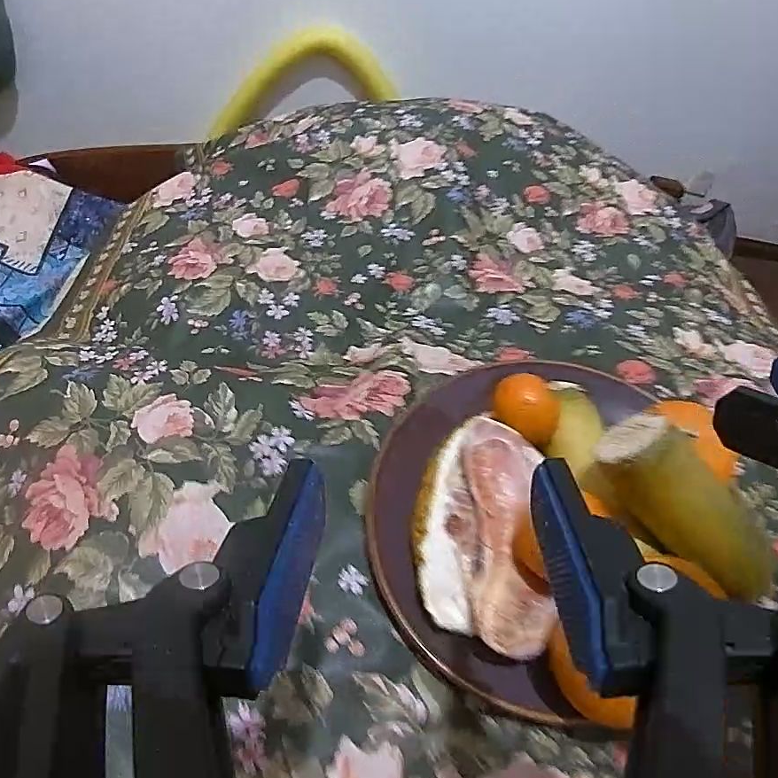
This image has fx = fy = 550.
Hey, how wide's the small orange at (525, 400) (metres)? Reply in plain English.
Best guess: 0.033m.
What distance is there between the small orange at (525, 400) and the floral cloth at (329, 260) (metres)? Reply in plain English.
Approximately 0.261m.
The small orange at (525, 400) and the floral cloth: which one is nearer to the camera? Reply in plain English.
The small orange is in front.
